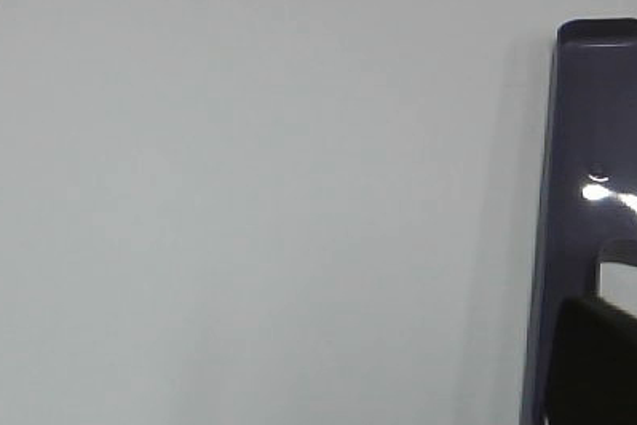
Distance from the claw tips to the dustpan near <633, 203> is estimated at 39.2 cm.
